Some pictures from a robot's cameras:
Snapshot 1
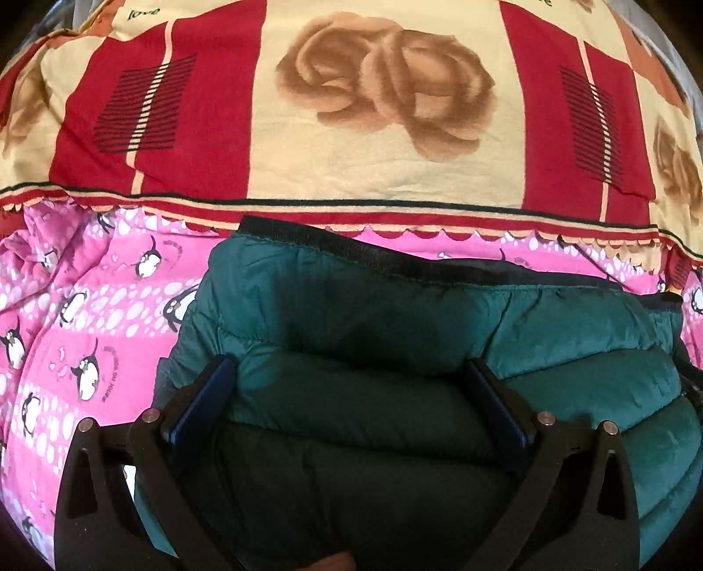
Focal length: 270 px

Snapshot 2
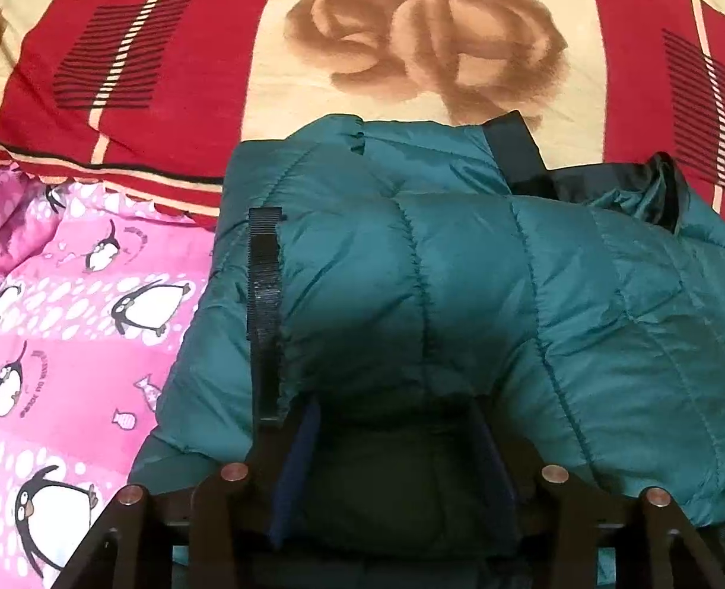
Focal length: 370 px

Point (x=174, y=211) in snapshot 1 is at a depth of 230 mm.
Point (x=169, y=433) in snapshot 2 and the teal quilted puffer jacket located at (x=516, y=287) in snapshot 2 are 135 mm apart.
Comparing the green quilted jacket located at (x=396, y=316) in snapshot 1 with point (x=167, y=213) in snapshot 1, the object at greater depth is point (x=167, y=213) in snapshot 1.
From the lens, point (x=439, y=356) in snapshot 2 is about 117 mm away.
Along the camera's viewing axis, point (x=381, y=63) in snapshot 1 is 185 mm out.
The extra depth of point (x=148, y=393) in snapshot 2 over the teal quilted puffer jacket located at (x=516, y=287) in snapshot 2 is 31 mm.
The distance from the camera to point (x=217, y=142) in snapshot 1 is 211 mm.
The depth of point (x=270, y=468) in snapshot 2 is 77 mm.
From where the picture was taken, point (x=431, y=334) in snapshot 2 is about 116 mm away.
